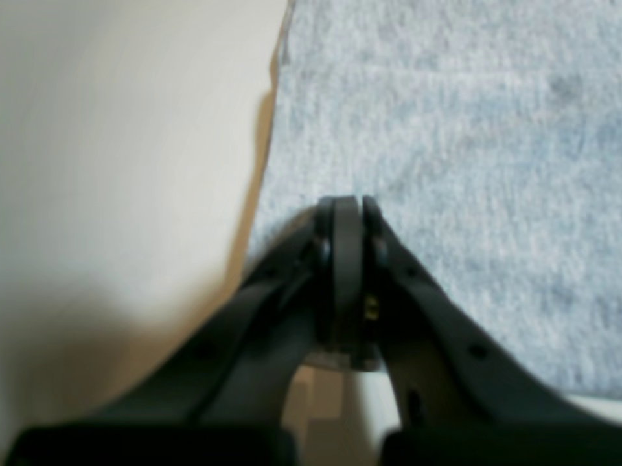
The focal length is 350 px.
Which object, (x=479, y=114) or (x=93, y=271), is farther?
(x=93, y=271)

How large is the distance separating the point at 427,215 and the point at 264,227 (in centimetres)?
6.4

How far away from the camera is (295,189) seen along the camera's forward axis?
0.473 ft

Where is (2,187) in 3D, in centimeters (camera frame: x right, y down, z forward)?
(-17.5, -2.6, 21.6)

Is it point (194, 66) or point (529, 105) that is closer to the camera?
point (529, 105)

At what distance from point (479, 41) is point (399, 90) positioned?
1.55 inches

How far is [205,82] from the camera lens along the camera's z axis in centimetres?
17.2

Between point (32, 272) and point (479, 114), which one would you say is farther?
point (32, 272)

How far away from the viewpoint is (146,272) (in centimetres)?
16.5

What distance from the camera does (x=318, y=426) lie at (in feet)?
0.407

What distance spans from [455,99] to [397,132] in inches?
1.00

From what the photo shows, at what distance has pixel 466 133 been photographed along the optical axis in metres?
0.130

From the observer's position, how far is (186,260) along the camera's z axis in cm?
15.7

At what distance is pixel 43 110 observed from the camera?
8.45 inches

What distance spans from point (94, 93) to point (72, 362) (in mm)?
138

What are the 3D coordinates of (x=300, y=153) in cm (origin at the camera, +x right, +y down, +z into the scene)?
(-0.4, -3.3, 14.7)

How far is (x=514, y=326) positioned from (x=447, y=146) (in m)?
0.070

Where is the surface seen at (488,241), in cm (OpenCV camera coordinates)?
(6.4, 0.3, 12.1)

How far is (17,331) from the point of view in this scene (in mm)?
191

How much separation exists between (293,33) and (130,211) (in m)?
0.112

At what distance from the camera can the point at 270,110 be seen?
155 mm
